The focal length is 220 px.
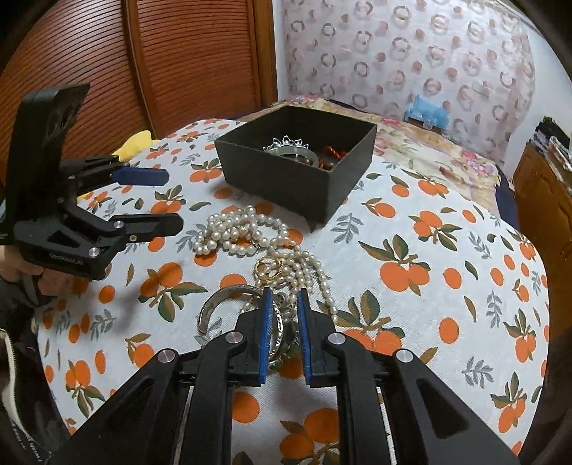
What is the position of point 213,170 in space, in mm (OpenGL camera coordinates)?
(-92, 92, -265)

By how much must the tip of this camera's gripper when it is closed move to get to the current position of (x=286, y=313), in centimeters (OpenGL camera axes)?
(0.0, -1.2, -1.5)

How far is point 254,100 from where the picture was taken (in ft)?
3.773

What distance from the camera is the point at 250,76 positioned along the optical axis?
1021mm

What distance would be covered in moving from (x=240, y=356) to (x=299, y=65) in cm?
238.9

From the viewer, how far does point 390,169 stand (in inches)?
9.60

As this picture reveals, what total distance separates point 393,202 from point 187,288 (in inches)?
8.34

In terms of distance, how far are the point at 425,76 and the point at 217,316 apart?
2.087 m

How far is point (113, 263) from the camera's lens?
7.07 inches

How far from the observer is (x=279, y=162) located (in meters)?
0.169

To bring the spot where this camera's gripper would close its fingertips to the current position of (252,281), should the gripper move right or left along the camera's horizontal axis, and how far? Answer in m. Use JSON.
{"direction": "left", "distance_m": 0.025}

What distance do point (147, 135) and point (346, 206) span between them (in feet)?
2.332

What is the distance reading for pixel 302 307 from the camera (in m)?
0.103

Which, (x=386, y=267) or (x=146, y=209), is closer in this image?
(x=386, y=267)

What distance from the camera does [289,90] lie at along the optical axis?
1935mm

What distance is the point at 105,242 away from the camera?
0.099 meters

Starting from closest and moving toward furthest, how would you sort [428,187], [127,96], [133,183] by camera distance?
1. [133,183]
2. [428,187]
3. [127,96]

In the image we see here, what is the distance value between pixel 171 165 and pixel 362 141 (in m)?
0.269

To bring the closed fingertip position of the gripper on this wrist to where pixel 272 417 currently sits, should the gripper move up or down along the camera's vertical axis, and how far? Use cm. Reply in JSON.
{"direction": "down", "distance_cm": 6.9}

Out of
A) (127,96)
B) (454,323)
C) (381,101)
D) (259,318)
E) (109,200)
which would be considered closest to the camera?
(259,318)

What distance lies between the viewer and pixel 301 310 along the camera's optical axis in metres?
0.100

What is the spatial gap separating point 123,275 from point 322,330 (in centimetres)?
19.2

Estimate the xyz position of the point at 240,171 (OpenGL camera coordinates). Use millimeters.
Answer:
(-45, 69, -209)

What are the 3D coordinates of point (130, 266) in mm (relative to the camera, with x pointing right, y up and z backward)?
(-151, -24, -177)

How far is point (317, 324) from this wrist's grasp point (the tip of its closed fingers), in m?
0.042

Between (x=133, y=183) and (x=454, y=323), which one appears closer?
(x=454, y=323)

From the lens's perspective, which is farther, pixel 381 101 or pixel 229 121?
pixel 381 101
